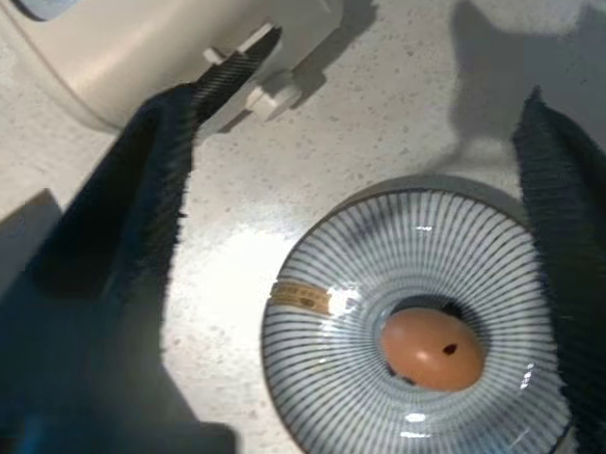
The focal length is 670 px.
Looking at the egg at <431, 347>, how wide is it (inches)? 2.0 in, roughly.
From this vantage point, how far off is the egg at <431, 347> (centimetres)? 33.2 cm from the camera.
